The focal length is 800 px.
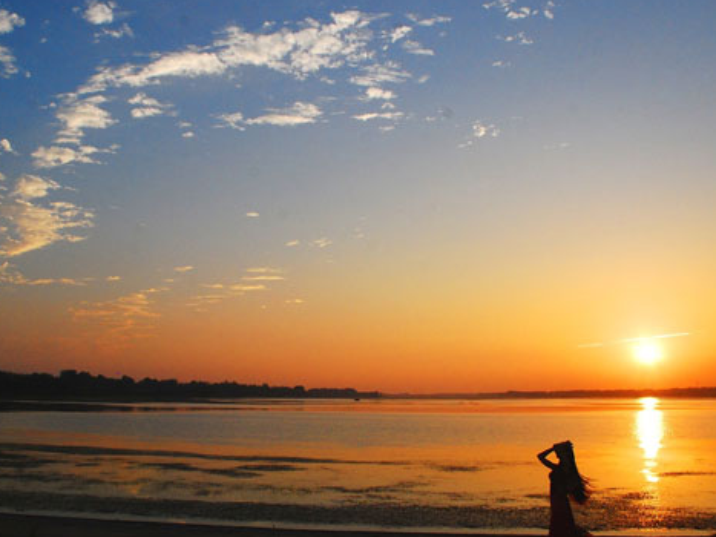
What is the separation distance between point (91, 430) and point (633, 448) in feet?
123

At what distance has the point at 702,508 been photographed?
79.3 feet

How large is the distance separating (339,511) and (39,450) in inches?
929

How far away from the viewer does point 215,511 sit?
72.6 ft

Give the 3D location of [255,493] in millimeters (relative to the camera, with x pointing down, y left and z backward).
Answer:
(7447, 3404, -26100)

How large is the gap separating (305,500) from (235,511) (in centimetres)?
307

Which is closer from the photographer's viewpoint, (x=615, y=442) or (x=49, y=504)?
(x=49, y=504)

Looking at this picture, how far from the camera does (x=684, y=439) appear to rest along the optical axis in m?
58.8

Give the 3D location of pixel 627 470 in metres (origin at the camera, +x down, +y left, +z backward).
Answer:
(8.94, -11.90, -35.76)

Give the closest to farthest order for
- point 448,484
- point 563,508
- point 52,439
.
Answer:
1. point 563,508
2. point 448,484
3. point 52,439

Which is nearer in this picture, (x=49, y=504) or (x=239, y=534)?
(x=239, y=534)

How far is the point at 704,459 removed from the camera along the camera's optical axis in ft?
136

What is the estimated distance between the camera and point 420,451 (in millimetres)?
44660

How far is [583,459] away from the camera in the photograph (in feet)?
137

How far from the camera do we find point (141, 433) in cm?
5550

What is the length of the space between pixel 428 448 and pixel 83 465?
21165mm

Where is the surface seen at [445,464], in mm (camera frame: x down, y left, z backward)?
(9124, -4045, -37194)

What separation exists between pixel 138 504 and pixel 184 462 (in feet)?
41.3

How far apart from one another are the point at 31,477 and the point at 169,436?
2497 centimetres

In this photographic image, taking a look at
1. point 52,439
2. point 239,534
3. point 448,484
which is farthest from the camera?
point 52,439

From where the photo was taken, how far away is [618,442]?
56.0 meters

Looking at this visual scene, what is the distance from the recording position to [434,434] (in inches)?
2418

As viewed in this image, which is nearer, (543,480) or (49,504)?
(49,504)
